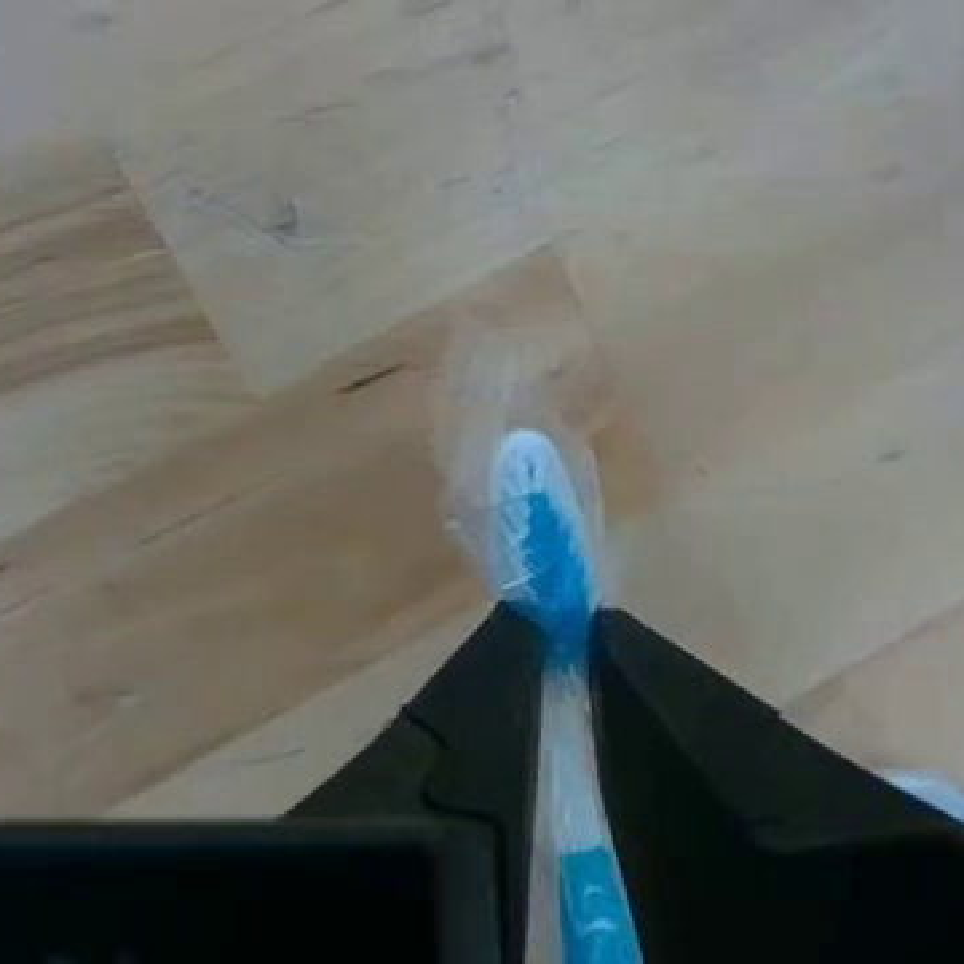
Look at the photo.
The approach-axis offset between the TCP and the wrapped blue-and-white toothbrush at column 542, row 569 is 2.5 centimetres.
